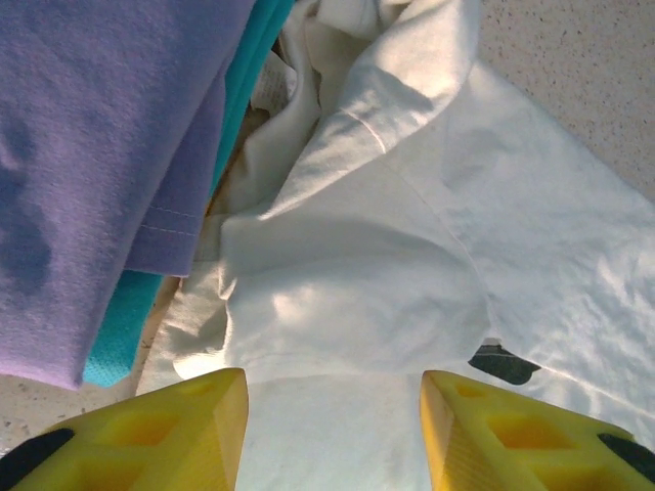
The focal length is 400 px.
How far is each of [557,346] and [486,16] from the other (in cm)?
24.2

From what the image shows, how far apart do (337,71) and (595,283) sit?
0.869 ft

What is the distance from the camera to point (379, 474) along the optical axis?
232mm

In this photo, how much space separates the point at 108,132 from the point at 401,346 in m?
0.169

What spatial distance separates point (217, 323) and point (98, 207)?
0.311 ft

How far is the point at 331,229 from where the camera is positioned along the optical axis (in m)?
0.215

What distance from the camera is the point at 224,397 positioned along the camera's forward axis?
0.077 m

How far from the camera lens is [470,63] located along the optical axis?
0.159 metres

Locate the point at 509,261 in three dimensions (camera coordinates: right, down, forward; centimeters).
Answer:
(12.6, 1.1, 27.5)

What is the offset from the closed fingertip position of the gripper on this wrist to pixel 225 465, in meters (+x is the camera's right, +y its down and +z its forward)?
(-0.022, 0.010, -0.015)

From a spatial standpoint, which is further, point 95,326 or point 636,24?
point 636,24

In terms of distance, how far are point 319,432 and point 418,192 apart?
0.148 m

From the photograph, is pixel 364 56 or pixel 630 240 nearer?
pixel 364 56

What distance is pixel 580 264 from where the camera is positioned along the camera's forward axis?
0.309 m

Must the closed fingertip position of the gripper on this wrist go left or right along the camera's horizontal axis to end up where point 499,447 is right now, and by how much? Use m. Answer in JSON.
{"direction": "right", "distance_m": 0.025}

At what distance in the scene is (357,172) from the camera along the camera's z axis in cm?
22.2

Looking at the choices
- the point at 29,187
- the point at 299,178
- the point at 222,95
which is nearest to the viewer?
the point at 29,187

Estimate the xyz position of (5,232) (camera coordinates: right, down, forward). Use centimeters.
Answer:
(-7.7, -0.3, 9.4)

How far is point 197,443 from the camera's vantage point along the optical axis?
0.063m

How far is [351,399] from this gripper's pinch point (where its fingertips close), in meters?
0.140

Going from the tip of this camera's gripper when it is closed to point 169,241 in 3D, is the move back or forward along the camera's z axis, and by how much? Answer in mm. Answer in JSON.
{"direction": "forward", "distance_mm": 35}

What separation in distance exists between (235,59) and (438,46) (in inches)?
3.12

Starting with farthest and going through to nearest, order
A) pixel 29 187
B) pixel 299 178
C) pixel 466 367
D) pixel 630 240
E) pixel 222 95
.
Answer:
pixel 630 240 → pixel 466 367 → pixel 299 178 → pixel 222 95 → pixel 29 187

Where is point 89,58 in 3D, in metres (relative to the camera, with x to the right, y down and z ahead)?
(-0.060, -0.047, 0.100)

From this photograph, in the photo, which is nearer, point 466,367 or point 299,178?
point 299,178

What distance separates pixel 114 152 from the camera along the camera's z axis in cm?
10.4

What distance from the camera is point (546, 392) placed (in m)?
0.294
